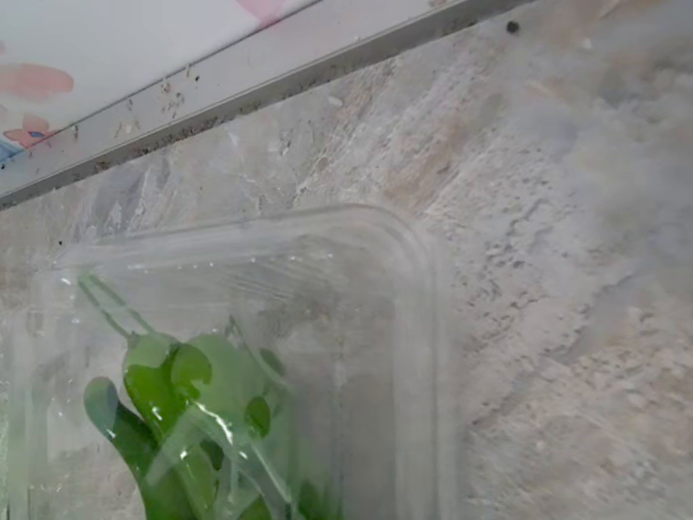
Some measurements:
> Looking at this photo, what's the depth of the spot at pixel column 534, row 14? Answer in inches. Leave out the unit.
7.2
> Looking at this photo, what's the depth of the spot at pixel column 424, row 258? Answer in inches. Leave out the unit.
7.4
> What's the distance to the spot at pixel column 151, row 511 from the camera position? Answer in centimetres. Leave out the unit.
16.5
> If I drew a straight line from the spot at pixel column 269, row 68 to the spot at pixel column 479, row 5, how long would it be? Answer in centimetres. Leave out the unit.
8.0
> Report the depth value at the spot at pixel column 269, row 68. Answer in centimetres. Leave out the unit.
23.8
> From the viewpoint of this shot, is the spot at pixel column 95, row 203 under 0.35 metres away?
yes
